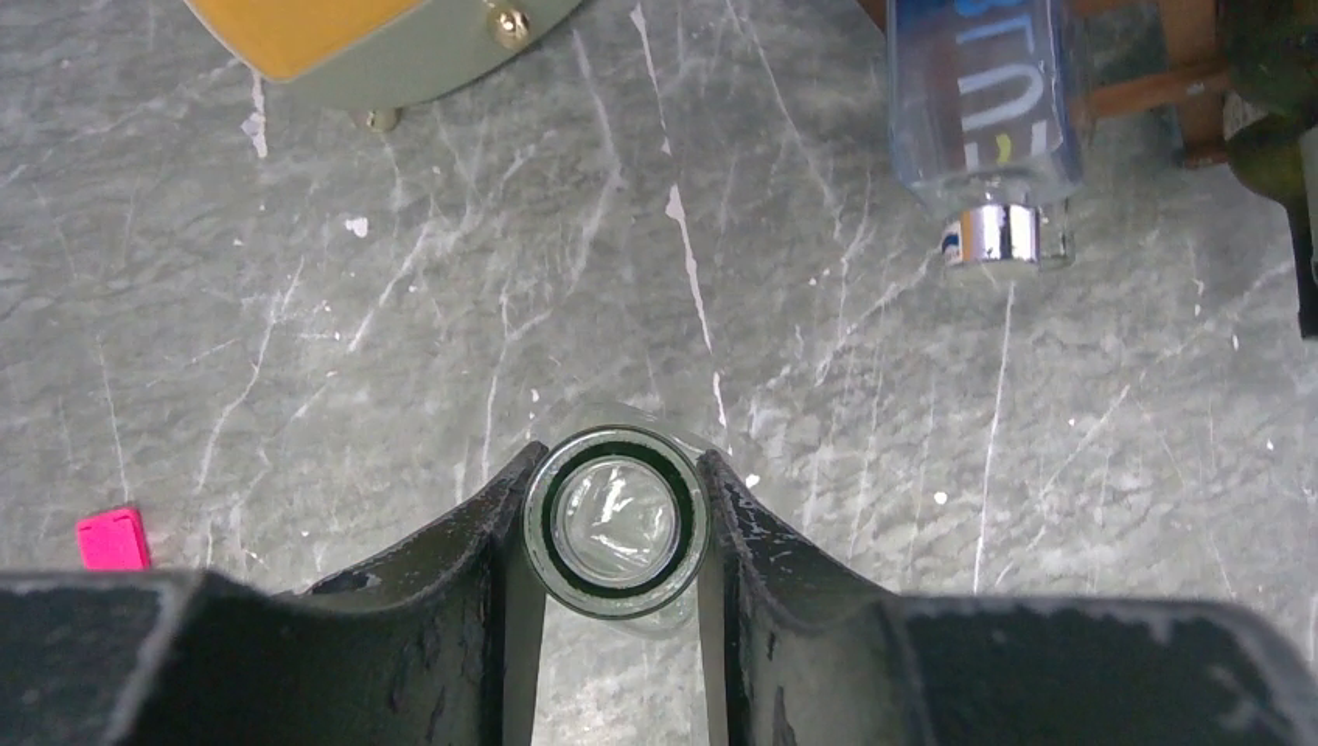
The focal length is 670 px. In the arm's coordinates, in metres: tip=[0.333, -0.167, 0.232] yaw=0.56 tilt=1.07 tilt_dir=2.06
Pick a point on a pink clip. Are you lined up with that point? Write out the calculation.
Pink clip: pixel (112, 536)
Where the gripper would land if lowered vertically: (629, 455)
Gap right in the image ≈ -0.239 m
Gap up in the image ≈ -0.032 m
Image right, in the arm's axes = (cos(yaw), sin(yaw)) = (cos(0.56), sin(0.56)) = (0.847, 0.531)
Image up, in the arm's axes = (-sin(yaw), cos(yaw)) = (-0.531, 0.847)
Move = gap right × image right + gap up × image up = -0.239 × (0.847, 0.531) + (-0.032) × (-0.531, 0.847) = (-0.185, -0.154) m
Target = tip + move = (0.333, -0.167) + (-0.185, -0.154) = (0.148, -0.321) m
Length of the move = √((-0.185)² + (-0.154)²) = 0.241 m
Lined up (within 0.02 m)? 0.241 ≥ 0.02, so no
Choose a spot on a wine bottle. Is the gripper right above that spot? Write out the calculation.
Wine bottle: pixel (1265, 135)
Where the gripper would land if lowered vertically: (629, 455)
Gap right in the image ≈ 0.346 m
Gap up in the image ≈ 0.181 m
Image right, in the arm's axes = (cos(yaw), sin(yaw)) = (cos(0.56), sin(0.56)) = (0.847, 0.531)
Image up, in the arm's axes = (-sin(yaw), cos(yaw)) = (-0.531, 0.847)
Move = gap right × image right + gap up × image up = 0.346 × (0.847, 0.531) + 0.181 × (-0.531, 0.847) = (0.197, 0.337) m
Target = tip + move = (0.333, -0.167) + (0.197, 0.337) = (0.530, 0.170) m
Length of the move = √(0.197² + 0.337²) = 0.390 m
Lined up (within 0.02 m)? 0.390 ≥ 0.02, so no
